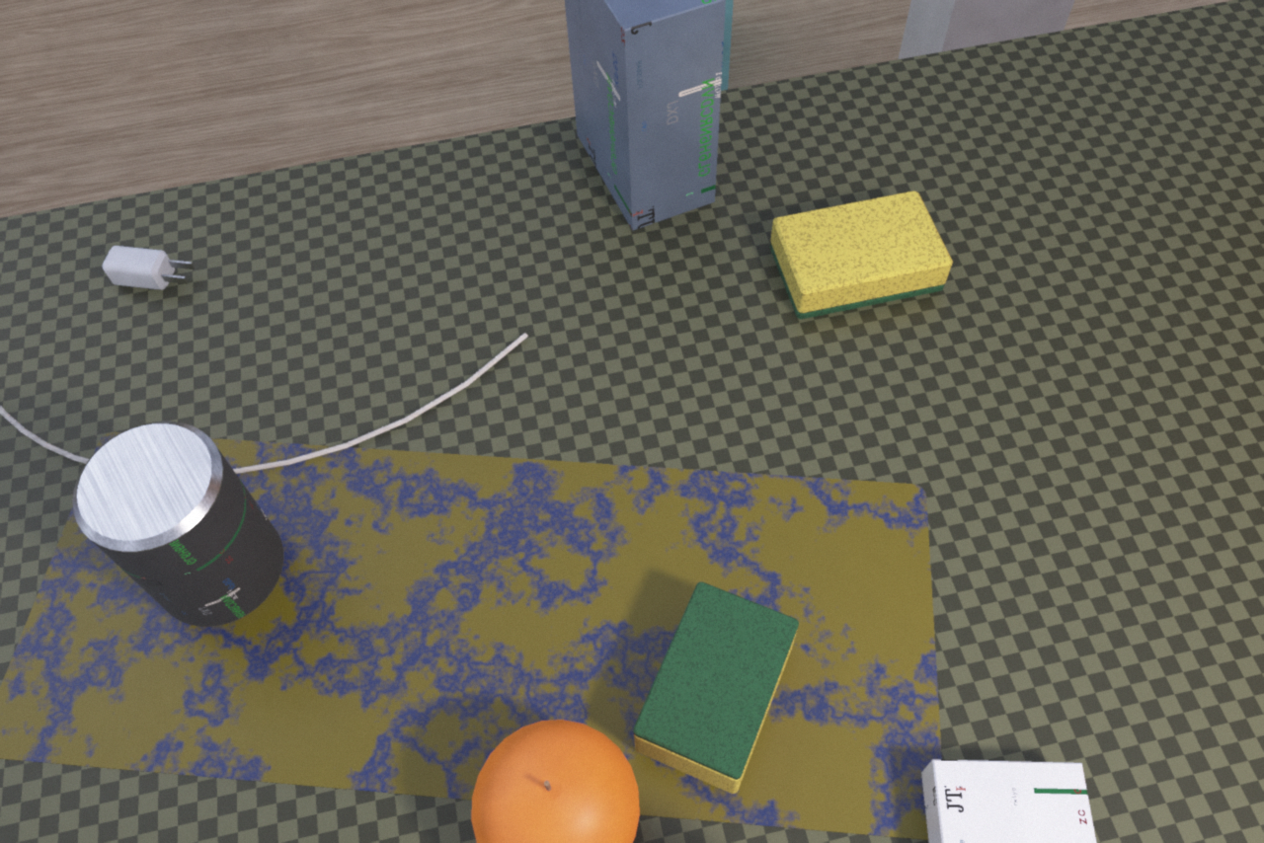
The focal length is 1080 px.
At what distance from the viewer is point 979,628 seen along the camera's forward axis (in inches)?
23.64

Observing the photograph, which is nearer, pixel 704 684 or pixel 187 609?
pixel 704 684

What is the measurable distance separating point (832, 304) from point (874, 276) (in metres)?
0.03

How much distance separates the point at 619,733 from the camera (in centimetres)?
57.5

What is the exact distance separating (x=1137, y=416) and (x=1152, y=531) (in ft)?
0.26

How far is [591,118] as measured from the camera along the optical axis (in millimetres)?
754

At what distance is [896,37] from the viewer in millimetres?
2119

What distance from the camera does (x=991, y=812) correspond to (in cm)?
52.1

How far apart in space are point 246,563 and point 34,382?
24.3 centimetres

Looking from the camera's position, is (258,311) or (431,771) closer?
(431,771)

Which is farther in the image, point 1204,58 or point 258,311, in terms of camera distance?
point 1204,58

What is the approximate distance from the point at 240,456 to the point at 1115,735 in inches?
20.80

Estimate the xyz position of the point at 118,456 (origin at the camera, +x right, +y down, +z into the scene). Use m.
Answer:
(-0.259, 0.018, 0.545)

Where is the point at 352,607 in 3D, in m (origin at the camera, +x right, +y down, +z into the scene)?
(-0.160, 0.106, 0.616)

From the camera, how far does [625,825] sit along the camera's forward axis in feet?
1.64

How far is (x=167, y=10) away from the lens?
2.22 meters

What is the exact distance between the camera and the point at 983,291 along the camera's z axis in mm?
722
